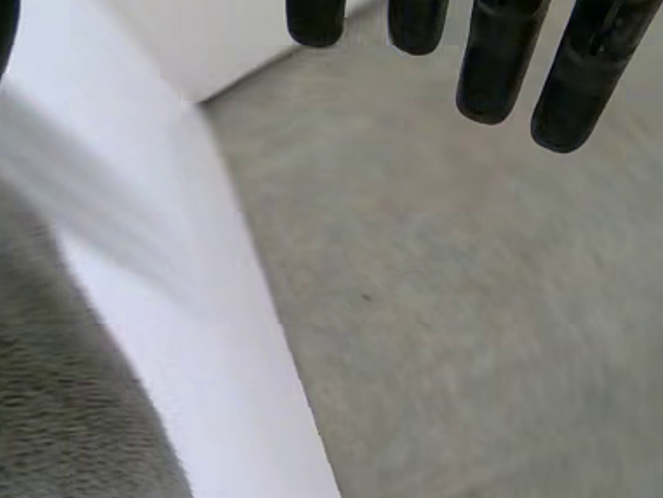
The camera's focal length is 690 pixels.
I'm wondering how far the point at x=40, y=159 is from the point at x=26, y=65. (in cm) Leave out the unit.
9.3
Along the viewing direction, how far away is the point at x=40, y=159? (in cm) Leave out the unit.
44.5
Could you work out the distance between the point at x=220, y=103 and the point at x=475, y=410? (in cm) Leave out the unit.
52.4
